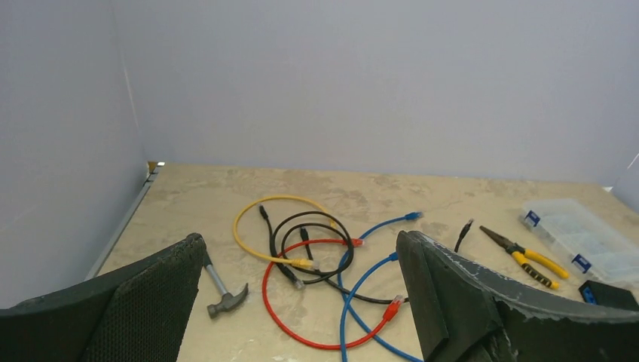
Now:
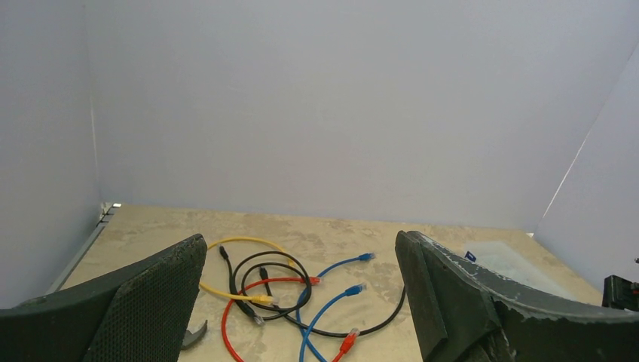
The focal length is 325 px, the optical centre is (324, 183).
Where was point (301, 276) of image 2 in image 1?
[343, 238]
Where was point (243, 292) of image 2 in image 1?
[283, 254]
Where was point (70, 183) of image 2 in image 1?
[112, 146]
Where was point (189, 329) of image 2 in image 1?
[230, 292]
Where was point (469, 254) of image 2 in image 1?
[531, 214]
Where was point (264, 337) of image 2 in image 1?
[304, 301]
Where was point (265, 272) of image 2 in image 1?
[306, 233]
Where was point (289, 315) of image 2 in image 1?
[330, 279]
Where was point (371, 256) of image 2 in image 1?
[419, 215]
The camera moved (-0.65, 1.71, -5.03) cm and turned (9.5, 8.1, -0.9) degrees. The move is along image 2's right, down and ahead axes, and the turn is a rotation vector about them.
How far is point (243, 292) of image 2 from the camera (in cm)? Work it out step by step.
In image 1: (283, 254)
Lens distortion: small
With the camera's turn undone = (283, 254) rotated by (-9.5, -8.1, 0.9) degrees = (230, 315)
Parallax in y = 315 - 292 = 23 px
Pixels from centre = 315 - 183 = 132 px
Depth = (focal length × move down - pixels from centre × move ahead) / parallax = (325 × 1.71 - 132 × (-5.03)) / 23 = (555.75 - (-663.96)) / 23 = 1219.71 / 23 = 53.0 cm
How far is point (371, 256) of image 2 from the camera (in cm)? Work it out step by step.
In image 1: (419, 215)
Lens distortion: small
With the camera's turn undone = (419, 215) rotated by (-9.5, -8.1, 0.9) degrees = (372, 270)
Parallax in y = 270 - 256 = 14 px
Pixels from centre = 270 - 183 = 87 px
Depth = (focal length × move down - pixels from centre × move ahead) / parallax = (325 × 1.71 - 87 × (-5.03)) / 14 = (555.75 - (-437.61)) / 14 = 993.36 / 14 = 71.0 cm
